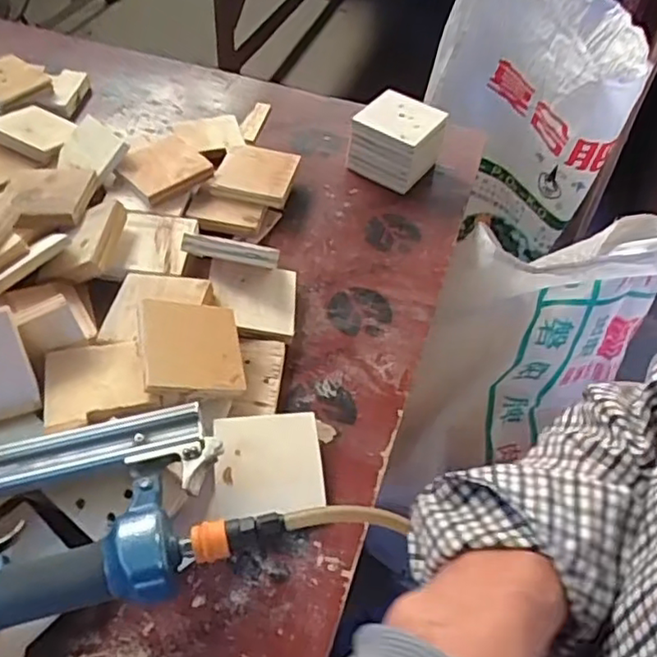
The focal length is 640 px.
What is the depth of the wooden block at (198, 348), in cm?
56.2
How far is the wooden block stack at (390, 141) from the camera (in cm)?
83.6
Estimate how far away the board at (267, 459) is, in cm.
54.7
